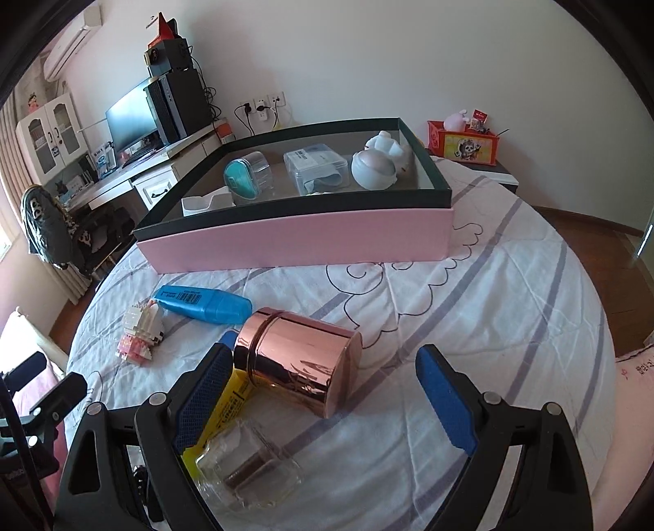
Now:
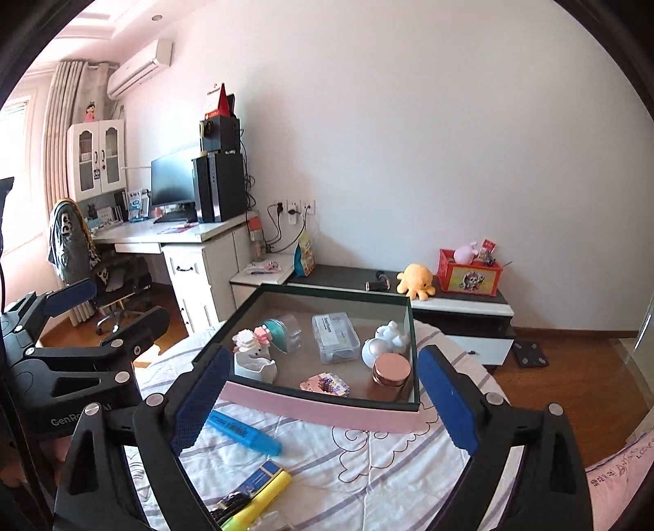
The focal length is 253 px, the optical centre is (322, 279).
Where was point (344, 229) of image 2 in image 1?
[320, 113]
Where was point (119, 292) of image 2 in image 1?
[106, 248]
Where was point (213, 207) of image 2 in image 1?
[176, 125]
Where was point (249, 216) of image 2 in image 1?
[217, 124]
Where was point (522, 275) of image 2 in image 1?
[520, 149]
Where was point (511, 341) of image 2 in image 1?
hidden
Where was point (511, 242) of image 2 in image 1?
[504, 114]
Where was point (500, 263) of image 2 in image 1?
[495, 132]
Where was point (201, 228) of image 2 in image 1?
[167, 148]
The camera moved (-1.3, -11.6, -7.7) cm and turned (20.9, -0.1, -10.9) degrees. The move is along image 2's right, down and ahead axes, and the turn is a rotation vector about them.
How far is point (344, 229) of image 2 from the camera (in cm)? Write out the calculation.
In image 1: (320, 113)
Lens distortion: too large to triangulate
Estimated depth ≈ 143.1 cm
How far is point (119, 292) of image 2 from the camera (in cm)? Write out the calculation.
In image 1: (106, 248)
Lens distortion: too large to triangulate
Estimated depth ≈ 134.8 cm
